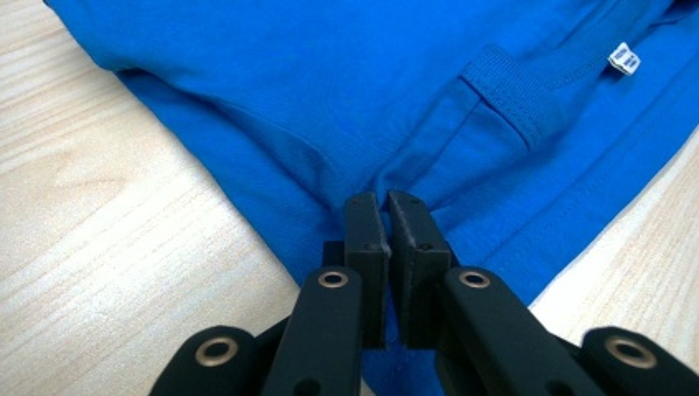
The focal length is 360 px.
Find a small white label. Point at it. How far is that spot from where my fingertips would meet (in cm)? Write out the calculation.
Where the fingertips would meet: pixel (379, 221), depth ≈ 11.4 cm
Small white label: pixel (623, 58), depth ≈ 15.5 cm
Ahead = object depth - fingertip depth = 15.5 - 11.4 = 4.1 cm
Right of the fingertips ≈ 11.0 cm
Down from the fingertips ≈ -6.8 cm
Distance = √(ahead² + right² + down²) = √(4.1² + 11.0² + (-6.8)²) = 13.6 cm
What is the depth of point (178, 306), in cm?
10.4
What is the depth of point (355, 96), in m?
0.13
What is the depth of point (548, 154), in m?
0.13
